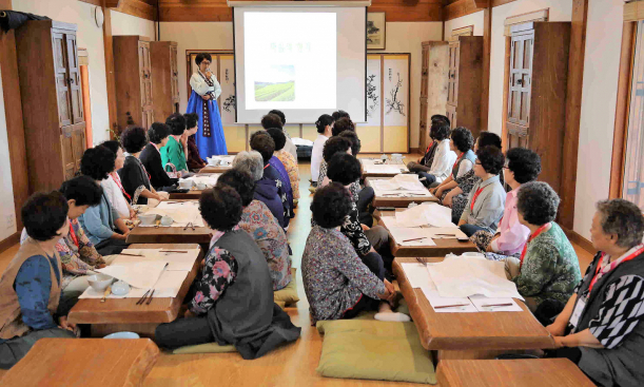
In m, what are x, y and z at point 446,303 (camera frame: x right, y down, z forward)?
(0.51, 0.45, 2.38)

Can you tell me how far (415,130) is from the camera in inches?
392

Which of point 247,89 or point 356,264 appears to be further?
point 247,89

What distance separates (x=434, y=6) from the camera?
9586 millimetres

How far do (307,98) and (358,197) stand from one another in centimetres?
508

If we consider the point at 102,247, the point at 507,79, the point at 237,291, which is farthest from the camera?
the point at 507,79

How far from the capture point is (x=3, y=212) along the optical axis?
4803 millimetres

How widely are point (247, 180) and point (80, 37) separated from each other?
4.46 meters

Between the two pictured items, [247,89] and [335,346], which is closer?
[335,346]

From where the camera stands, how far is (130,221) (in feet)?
12.5

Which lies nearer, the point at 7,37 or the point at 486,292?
the point at 486,292

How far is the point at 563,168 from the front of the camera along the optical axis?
538 centimetres

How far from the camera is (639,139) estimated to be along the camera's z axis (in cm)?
458

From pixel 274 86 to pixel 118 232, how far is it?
18.9 ft

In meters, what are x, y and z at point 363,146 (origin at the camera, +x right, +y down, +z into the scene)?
(0.71, -0.82, 10.02)

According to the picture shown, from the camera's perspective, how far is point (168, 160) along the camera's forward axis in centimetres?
562

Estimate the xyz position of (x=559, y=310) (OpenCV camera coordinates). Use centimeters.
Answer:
(106, 52, 259)

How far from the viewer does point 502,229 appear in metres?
3.29

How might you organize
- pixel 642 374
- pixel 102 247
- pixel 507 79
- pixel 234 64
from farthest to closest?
1. pixel 234 64
2. pixel 507 79
3. pixel 102 247
4. pixel 642 374

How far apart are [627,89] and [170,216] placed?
352 cm

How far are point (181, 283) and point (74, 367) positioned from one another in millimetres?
717

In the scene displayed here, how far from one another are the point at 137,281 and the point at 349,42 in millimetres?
7187

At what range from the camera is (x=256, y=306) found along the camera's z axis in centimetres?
279
